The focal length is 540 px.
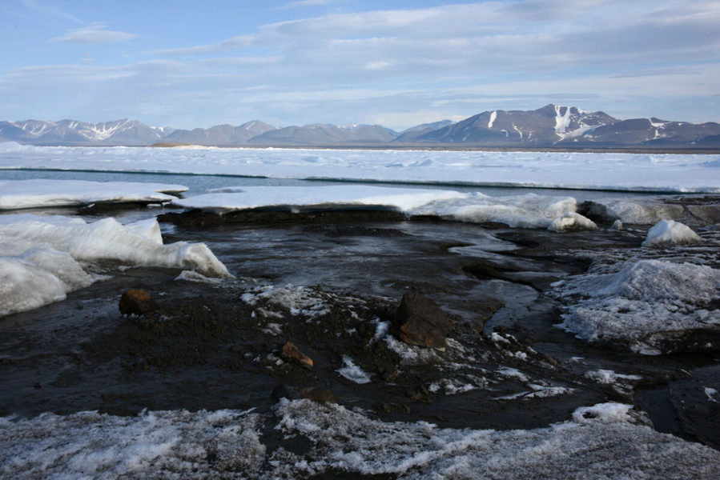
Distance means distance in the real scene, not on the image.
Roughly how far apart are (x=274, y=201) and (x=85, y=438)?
9.55m

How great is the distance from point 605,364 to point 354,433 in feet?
7.49

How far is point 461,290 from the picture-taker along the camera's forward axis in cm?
621

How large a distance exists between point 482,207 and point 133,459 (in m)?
10.4

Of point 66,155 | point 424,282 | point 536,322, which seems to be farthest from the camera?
point 66,155

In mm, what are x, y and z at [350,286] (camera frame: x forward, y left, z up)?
(6191, 110, -527)

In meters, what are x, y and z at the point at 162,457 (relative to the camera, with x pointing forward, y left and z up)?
(2.69, 0.98, -1.08)

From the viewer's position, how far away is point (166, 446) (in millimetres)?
2773

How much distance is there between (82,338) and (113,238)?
109 inches

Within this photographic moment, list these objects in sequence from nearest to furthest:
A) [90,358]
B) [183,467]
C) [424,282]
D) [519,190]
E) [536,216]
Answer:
[183,467] → [90,358] → [424,282] → [536,216] → [519,190]

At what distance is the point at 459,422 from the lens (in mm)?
3162

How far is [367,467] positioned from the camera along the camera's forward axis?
264cm

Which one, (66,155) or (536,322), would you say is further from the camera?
(66,155)

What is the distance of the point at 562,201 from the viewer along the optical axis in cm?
1251

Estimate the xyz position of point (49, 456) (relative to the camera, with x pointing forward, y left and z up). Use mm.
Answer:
(2656, 1525, -1063)

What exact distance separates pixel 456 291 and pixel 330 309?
1875 mm

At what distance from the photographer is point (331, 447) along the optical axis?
111 inches

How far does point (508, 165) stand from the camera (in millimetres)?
28719

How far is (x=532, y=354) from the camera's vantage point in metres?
4.27

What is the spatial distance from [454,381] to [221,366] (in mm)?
1646

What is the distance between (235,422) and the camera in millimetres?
3057

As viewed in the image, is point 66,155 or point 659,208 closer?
point 659,208

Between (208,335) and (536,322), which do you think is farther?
(536,322)
